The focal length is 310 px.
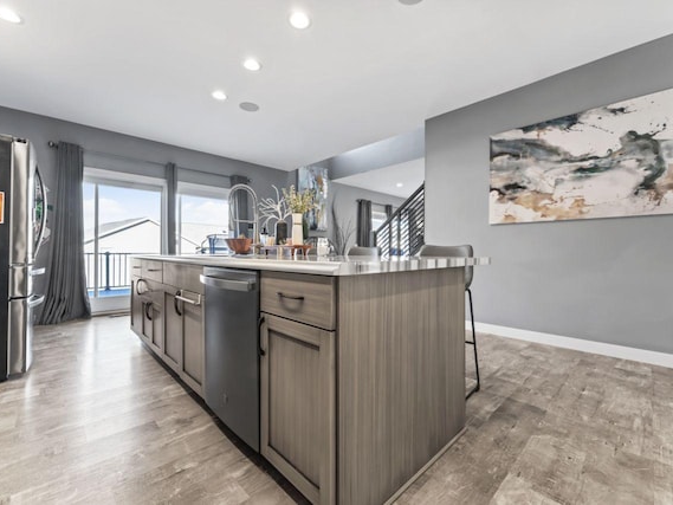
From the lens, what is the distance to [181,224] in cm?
562

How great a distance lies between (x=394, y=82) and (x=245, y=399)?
3230mm

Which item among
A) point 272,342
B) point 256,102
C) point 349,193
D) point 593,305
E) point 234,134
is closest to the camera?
point 272,342

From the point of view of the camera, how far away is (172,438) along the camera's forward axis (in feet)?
5.21

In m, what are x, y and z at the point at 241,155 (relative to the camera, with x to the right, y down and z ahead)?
(-1.73, -1.78, 5.89)

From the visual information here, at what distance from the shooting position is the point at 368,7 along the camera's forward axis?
2.30 m

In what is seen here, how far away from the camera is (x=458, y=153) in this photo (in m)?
3.86

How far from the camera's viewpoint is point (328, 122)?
14.2 feet

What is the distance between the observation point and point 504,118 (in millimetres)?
3438

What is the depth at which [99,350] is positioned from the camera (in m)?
3.02

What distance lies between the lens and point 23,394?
2123 mm

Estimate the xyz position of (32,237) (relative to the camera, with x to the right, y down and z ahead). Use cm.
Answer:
(-234, -12, 255)

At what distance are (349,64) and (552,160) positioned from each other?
87.4 inches

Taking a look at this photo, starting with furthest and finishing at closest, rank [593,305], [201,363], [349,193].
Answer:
[349,193], [593,305], [201,363]

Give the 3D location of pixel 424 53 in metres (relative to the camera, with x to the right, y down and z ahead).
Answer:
(0.79, -1.77, 2.78)

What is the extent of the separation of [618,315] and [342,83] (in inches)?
136

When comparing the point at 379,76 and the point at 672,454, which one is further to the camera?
the point at 379,76

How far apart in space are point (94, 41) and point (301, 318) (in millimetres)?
3250

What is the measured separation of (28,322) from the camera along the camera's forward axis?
2519 mm

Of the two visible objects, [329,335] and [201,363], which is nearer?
[329,335]

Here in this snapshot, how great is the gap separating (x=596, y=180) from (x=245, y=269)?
321 cm

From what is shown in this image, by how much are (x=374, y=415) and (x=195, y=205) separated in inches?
225

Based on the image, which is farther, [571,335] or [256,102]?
[256,102]
